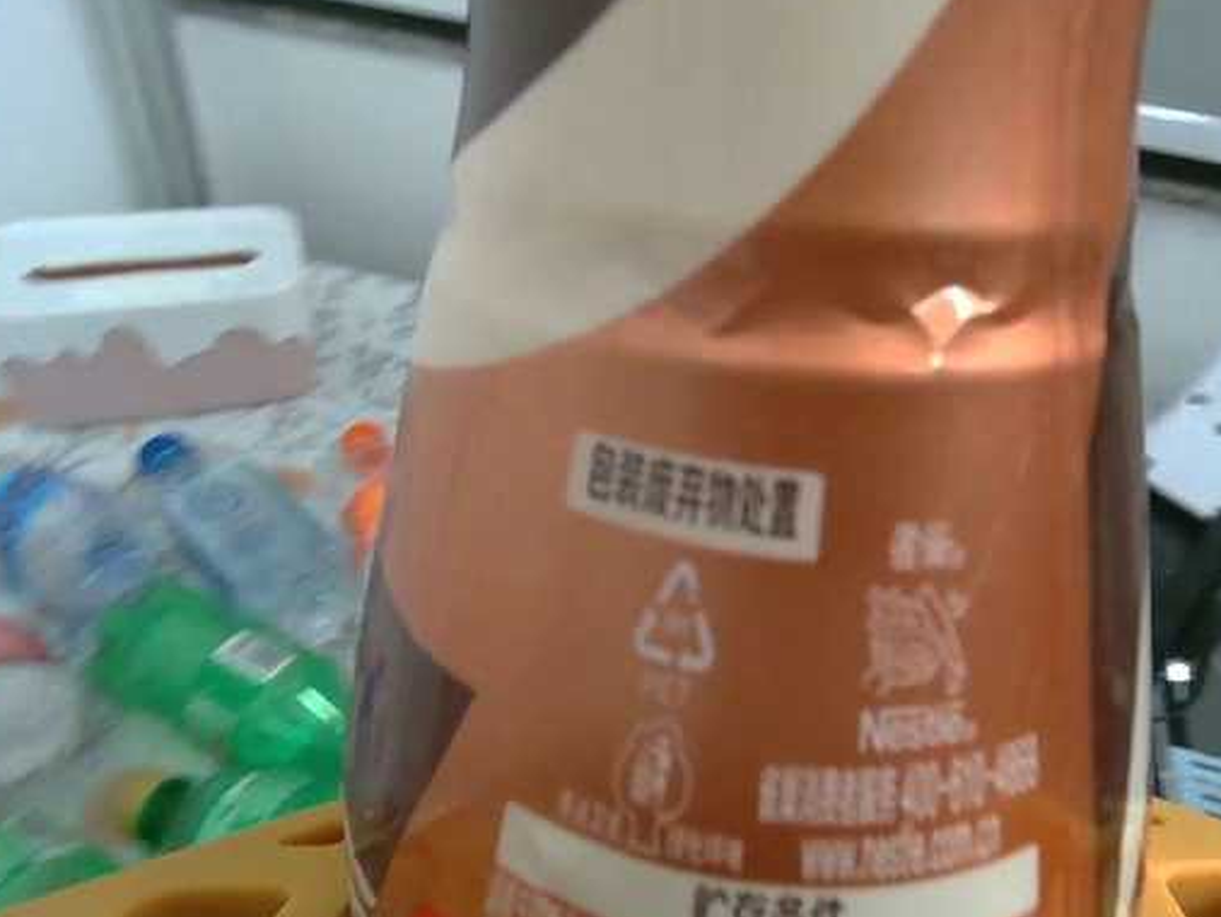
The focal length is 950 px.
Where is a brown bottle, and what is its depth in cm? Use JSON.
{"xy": [746, 751], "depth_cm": 5.1}
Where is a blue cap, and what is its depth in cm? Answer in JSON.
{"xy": [167, 450], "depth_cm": 54.1}
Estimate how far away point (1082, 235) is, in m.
0.056
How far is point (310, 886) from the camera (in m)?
0.070
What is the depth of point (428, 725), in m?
0.058
